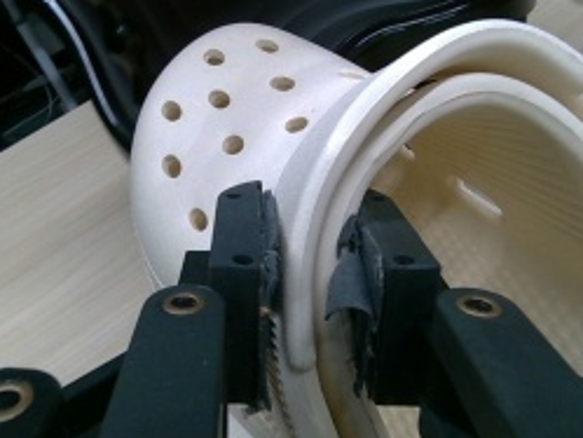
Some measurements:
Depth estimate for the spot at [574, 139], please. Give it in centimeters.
10.5 centimeters
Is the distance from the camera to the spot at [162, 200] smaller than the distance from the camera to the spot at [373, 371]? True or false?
false
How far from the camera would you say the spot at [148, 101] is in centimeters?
16.8 centimeters
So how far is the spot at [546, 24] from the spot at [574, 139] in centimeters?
41.1 centimeters
